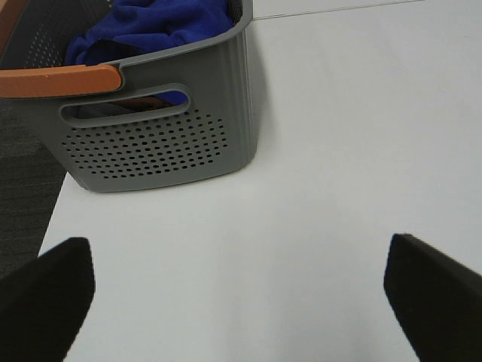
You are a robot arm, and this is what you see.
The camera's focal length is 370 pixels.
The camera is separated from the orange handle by 31.0 cm.
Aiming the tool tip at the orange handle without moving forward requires 14.5 cm left and 2.8 cm up.
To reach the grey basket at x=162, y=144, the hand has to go left.
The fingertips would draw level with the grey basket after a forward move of 27.4 cm.
